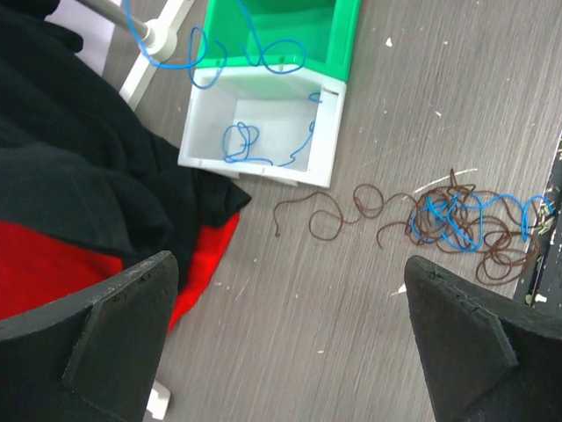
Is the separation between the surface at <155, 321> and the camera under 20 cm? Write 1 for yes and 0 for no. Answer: 1
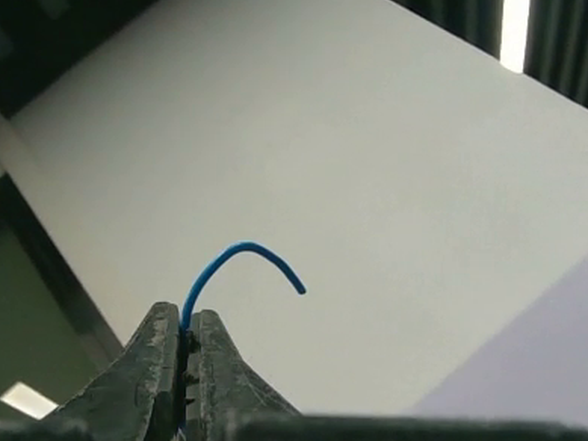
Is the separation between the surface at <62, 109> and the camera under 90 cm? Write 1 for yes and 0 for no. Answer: 0
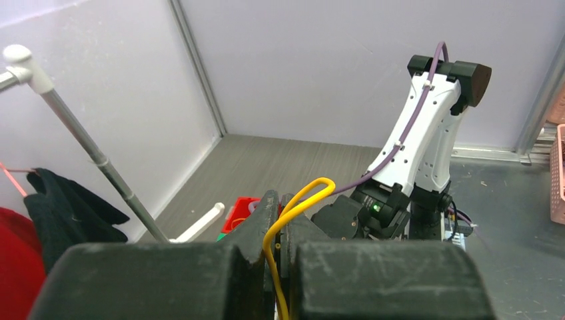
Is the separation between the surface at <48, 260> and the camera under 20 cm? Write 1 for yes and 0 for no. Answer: 0
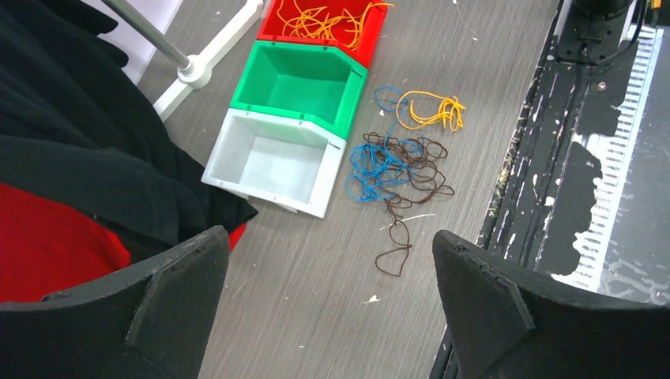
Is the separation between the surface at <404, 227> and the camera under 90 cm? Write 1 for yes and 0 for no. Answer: 1
